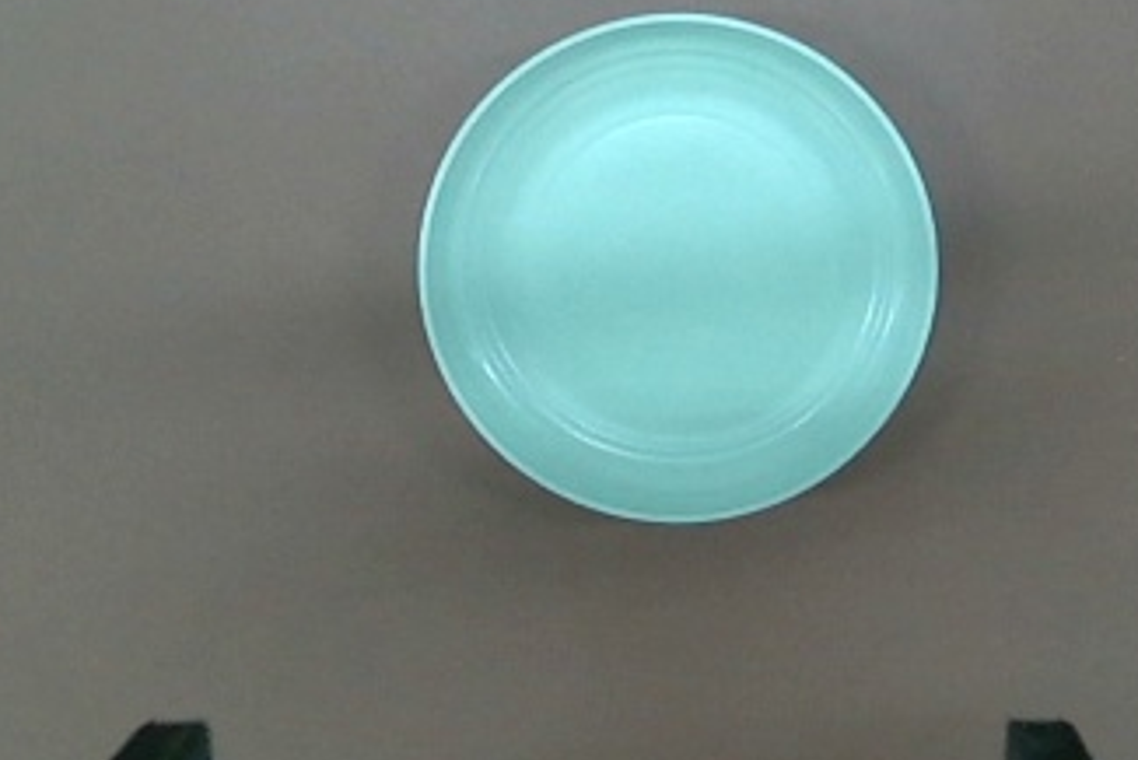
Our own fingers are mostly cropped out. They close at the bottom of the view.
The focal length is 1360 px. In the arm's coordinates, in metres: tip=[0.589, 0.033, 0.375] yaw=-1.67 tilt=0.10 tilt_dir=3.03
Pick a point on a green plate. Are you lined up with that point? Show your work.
Green plate: at (674, 225)
Spot straight below the gripper: (672, 216)
Gap right in the picture ≈ 0.000 m
Gap up in the picture ≈ -0.004 m
Picture right, in the arm's axes = (cos(yaw), sin(yaw)) = (cos(-1.67), sin(-1.67)) = (-0.099, -0.995)
Picture up, in the arm's axes = (-sin(yaw), cos(yaw)) = (0.995, -0.099)
Move = gap right × picture right + gap up × picture up = 0.000 × (-0.099, -0.995) + (-0.004) × (0.995, -0.099) = (-0.004, 0.000) m
Goal = tip + move = (0.589, 0.033) + (-0.004, 0.000) = (0.585, 0.033) m
Distance to move = √((-0.004)² + 0.000²) = 0.004 m
Lined up (within 0.02 m)? 0.004 < 0.02, so yes
